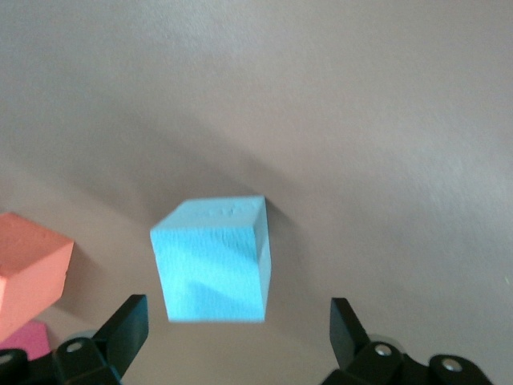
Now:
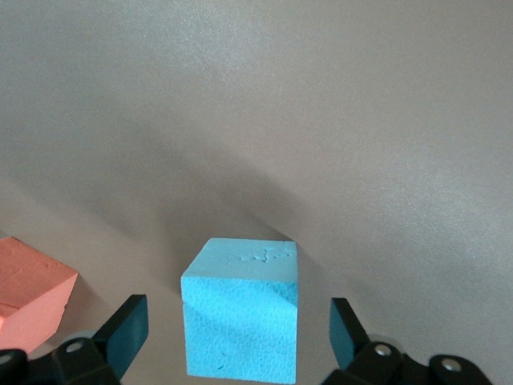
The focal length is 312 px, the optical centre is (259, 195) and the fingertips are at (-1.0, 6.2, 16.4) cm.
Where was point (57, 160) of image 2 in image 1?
[44, 138]
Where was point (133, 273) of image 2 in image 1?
[124, 238]
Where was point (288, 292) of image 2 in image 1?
[246, 237]
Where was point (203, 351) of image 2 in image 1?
[179, 296]
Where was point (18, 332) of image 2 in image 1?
[22, 293]
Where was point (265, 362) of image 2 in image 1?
[234, 300]
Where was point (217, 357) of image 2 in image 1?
[192, 300]
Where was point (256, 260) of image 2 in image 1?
[222, 214]
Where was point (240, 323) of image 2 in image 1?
[207, 268]
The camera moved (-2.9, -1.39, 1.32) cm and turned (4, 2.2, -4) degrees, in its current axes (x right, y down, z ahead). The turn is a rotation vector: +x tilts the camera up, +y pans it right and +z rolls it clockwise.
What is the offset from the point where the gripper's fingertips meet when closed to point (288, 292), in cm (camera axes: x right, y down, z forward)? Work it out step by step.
In image 1: (246, 237)
Lens distortion: small
With the camera's turn undone = (246, 237) rotated by (-4, -2.2, 4) degrees = (230, 258)
Parallax in x = 230 - 288 = -58 px
Pixels from centre = 230 - 259 = -29 px
Depth = (focal length · move right - pixels from centre · move ahead) / parallax = (312 · (-2.9) - (-29) · 1.32) / (-58) = (-904.8 - (-38.28)) / (-58) = -866.52 / (-58) = 14.9 cm
Right of the camera = (x - centre x) · depth / focal length = (288 - 259) · 14.9 / 312 = 1.4 cm
Down from the camera = (y - centre y) · depth / focal length = (292 - 195) · 14.9 / 312 = 4.6 cm
From the fingertips = (right, down, depth) - fingertips = (1.4, 4.6, 14.9) - (-1.0, 6.2, 16.4) = (2.4, -1.6, -1.5) cm
Would the fingertips close on that exact spot? maybe
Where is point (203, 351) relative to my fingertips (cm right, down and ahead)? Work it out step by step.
In image 1: (179, 296)
Lens distortion: small
With the camera's turn undone = (179, 296) rotated by (-4, -2.2, 4) degrees = (156, 315)
Parallax in x = 156 - 203 = -47 px
Pixels from centre = 156 - 259 = -103 px
Depth = (focal length · move right - pixels from centre · move ahead) / parallax = (312 · (-2.9) - (-103) · 1.32) / (-47) = (-904.8 - (-135.96)) / (-47) = -768.84 / (-47) = 16.4 cm
Right of the camera = (x - centre x) · depth / focal length = (203 - 259) · 16.4 / 312 = -2.9 cm
Down from the camera = (y - centre y) · depth / focal length = (351 - 195) · 16.4 / 312 = 8.2 cm
From the fingertips = (right, down, depth) - fingertips = (-2.9, 8.2, 16.4) - (-1.0, 6.2, 16.4) = (-1.9, 2.0, 0.0) cm
Would the fingertips close on that exact spot? no
